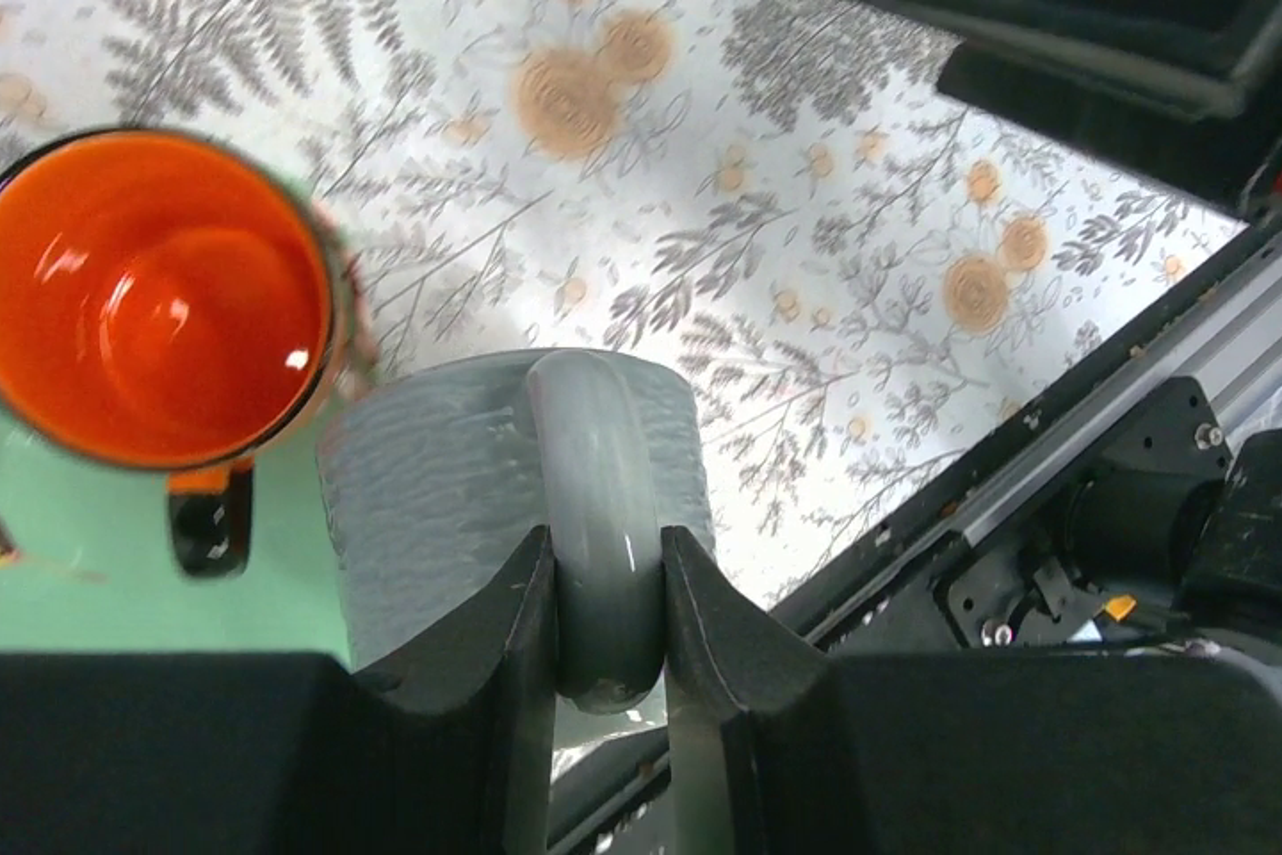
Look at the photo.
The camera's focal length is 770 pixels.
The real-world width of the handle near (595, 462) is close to 17 mm.
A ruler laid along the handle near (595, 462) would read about 61 mm.
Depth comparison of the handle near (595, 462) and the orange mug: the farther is the orange mug.
